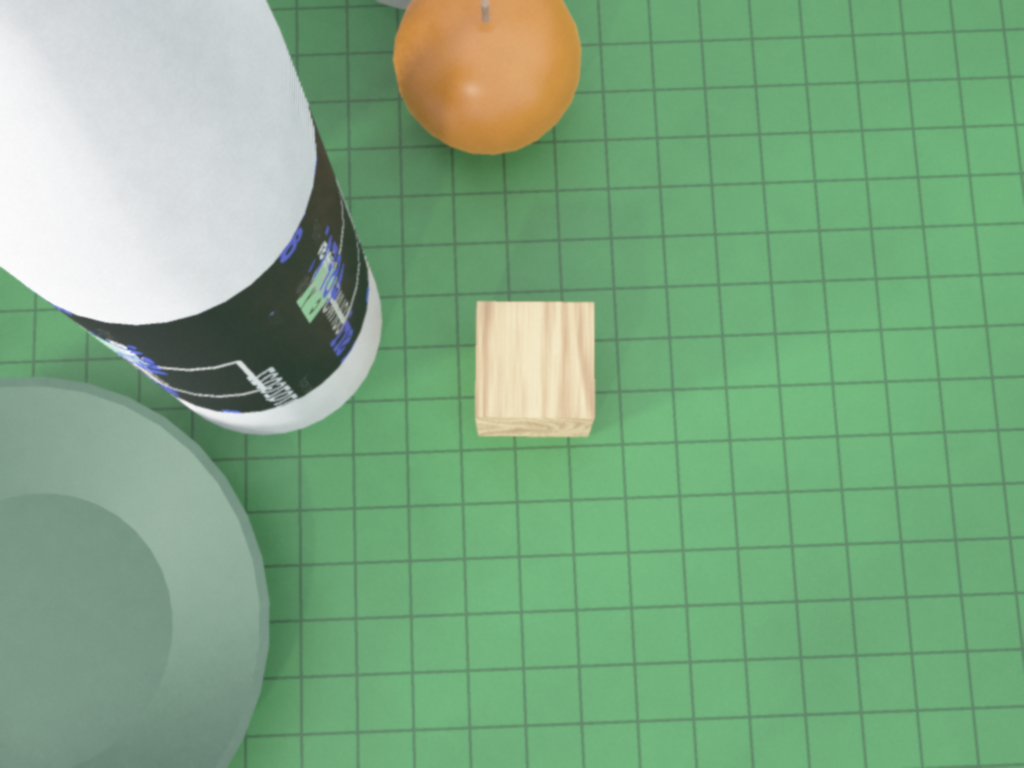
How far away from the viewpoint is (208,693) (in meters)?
0.406

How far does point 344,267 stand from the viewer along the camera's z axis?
35.3 cm

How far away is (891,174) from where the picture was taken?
0.454 metres

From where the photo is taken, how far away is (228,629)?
40.8cm

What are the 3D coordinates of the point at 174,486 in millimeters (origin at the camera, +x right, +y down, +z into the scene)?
(-106, 32, 417)

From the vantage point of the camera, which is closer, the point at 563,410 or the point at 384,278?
the point at 563,410

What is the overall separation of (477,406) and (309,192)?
0.123m

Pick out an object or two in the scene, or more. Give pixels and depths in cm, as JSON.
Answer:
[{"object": "block", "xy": [534, 368], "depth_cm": 40.4}]

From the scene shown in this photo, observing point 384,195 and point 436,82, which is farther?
point 384,195

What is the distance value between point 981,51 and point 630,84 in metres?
0.122

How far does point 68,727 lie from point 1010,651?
0.297m

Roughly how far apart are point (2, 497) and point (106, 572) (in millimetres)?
42

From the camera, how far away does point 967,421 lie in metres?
0.437

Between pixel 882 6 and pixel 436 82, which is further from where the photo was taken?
pixel 882 6

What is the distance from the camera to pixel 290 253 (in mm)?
298

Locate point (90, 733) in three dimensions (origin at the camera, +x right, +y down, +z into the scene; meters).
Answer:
(-0.131, 0.108, 0.414)

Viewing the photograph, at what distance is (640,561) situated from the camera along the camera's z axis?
0.428 metres

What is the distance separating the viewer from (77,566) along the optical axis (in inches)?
16.69
